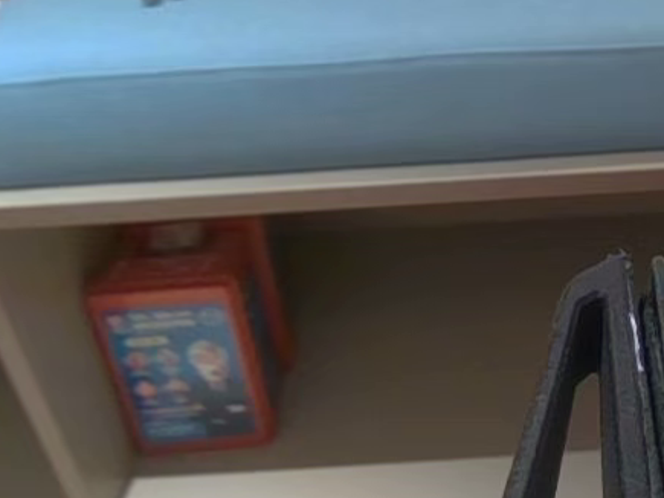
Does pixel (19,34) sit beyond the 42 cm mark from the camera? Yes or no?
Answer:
Yes
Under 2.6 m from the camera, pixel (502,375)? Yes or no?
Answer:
Yes
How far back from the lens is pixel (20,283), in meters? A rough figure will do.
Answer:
It's 0.85 m away.
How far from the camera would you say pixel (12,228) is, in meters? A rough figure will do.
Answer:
Maybe 0.78 m.
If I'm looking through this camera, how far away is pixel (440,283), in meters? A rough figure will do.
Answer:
Close to 1.18 m.
